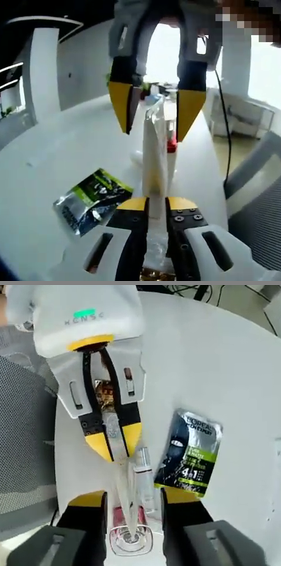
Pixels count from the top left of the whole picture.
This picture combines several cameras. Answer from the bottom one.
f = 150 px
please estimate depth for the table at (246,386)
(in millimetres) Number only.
326

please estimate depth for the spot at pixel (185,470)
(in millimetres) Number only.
282

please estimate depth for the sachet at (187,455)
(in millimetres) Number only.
285

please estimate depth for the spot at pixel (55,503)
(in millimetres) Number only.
259

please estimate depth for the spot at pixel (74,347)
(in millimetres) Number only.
64

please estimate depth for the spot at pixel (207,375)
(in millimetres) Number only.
313

